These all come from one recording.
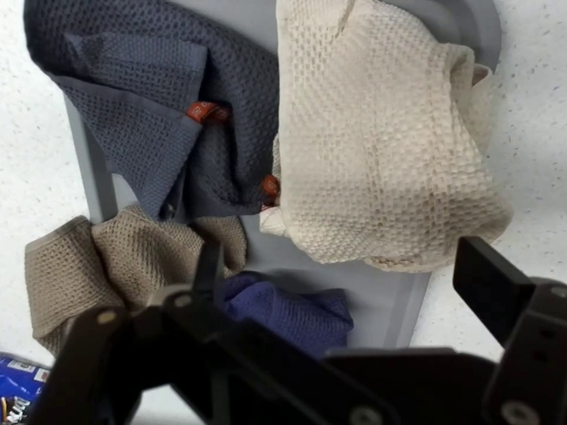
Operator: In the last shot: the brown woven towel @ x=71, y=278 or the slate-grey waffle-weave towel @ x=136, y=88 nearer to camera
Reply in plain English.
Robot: The slate-grey waffle-weave towel, it seems.
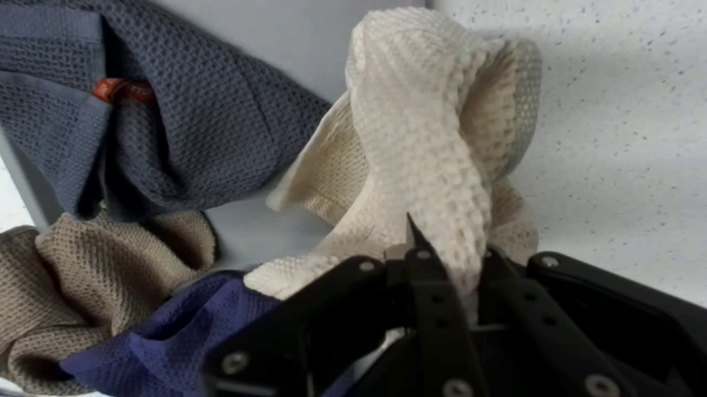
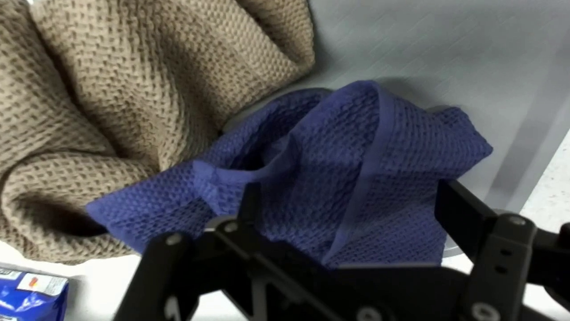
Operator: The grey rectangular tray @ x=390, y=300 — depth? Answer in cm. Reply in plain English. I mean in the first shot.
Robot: Somewhere near 42.4 cm.
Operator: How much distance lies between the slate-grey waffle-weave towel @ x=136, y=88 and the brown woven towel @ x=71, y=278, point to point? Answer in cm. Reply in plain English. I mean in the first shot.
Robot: Approximately 17.4 cm.
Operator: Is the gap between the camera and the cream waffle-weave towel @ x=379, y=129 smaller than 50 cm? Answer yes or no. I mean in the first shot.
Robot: Yes.
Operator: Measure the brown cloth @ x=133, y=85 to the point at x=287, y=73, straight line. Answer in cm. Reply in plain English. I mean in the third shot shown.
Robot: I'd say 7.6 cm.
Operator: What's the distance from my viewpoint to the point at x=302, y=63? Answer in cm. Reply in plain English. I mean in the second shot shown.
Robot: About 27.0 cm from the camera.
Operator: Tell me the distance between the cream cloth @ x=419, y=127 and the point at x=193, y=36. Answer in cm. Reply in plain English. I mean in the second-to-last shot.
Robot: Roughly 17.9 cm.
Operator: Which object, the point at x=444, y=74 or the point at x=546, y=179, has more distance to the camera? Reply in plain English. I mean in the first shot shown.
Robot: The point at x=546, y=179 is deeper.
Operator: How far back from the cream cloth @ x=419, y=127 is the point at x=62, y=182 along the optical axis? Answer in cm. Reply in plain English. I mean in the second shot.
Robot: Around 11.6 cm, I think.
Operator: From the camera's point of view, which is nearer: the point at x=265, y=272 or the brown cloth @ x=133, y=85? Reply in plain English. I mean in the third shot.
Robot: The point at x=265, y=272 sits closer.
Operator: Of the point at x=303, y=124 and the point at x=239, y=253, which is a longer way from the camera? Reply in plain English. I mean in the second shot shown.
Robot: The point at x=239, y=253 lies farther out.
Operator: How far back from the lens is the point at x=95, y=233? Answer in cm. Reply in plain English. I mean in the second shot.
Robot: Roughly 30.7 cm from the viewpoint.
